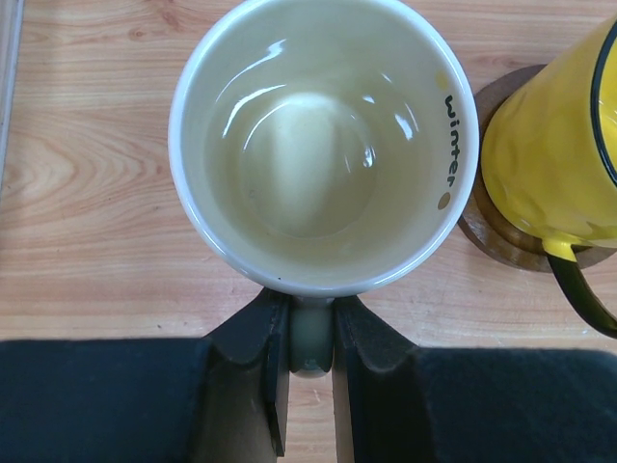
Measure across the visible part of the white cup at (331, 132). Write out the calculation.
Physical span ≈ 7.9 cm
Edges: (200, 233), (447, 44)
Span in the image = sqrt((447 - 200)^2 + (233 - 44)^2) = 311 px
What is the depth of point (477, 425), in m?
0.030
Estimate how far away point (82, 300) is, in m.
0.198
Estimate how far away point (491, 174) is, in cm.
18.0
